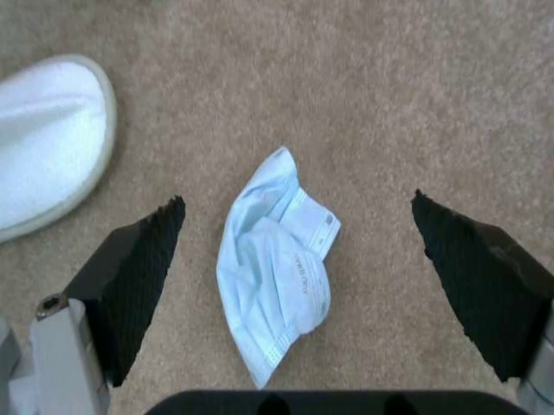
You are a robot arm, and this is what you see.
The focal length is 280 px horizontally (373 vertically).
### dist pixel x=506, y=340 to pixel x=82, y=27? (in mm) Tell me briefly.
About 361 millimeters.

### distance from camera to pixel x=365, y=207? (in mm) Tell me briefly.
Roughly 243 millimeters.

### Distance of pixel x=446, y=339 from the lens? (in mm) Tell me briefly.
Depth: 223 millimeters.

### I'm trying to figure out if pixel x=418, y=254 or pixel x=82, y=27 is closer to the camera. Which? Tell me briefly.
pixel x=418, y=254

### Tell me the distance from the camera to pixel x=461, y=188. (in mm) Tell me briefly.
Looks like 248 millimeters.

### Depth of pixel x=289, y=215 minus depth of pixel x=506, y=340? (in mm) Tell me briefly.
Around 149 millimeters, I think.

